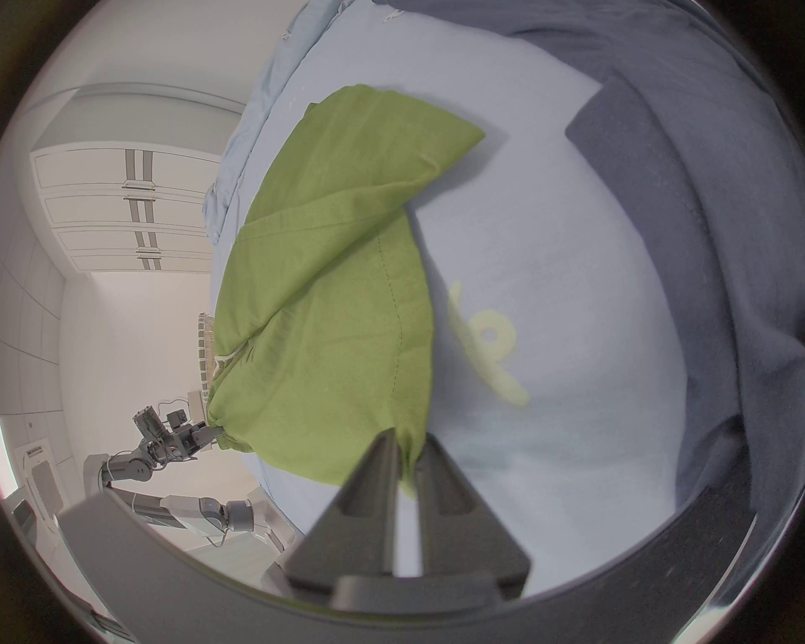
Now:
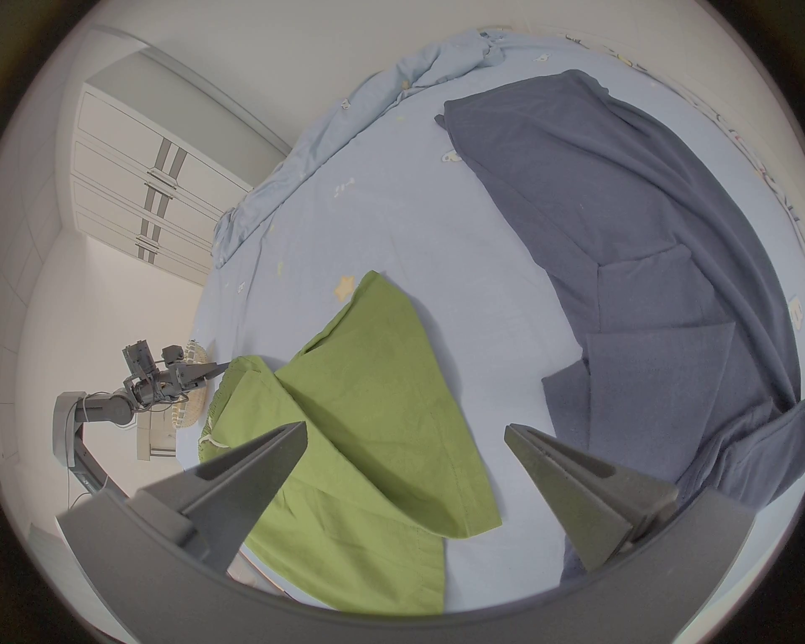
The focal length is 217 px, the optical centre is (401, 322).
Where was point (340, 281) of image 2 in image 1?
hidden
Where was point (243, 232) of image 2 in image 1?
[225, 197]
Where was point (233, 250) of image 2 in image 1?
[222, 220]
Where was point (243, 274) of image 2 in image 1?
[231, 232]
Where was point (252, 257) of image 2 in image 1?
[235, 213]
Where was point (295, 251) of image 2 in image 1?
[262, 179]
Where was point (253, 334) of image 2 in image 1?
hidden
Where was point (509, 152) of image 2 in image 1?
out of view
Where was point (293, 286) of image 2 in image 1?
hidden
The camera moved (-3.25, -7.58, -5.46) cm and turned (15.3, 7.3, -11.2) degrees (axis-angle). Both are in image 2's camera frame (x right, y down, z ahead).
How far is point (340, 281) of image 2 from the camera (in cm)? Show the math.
Same point in image 1: hidden, so can't triangulate
Depth by eye ≈ 27.1 cm
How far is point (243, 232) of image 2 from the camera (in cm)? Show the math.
Same point in image 1: (225, 197)
Lens distortion: too large to triangulate
Depth by eye ≈ 67.9 cm
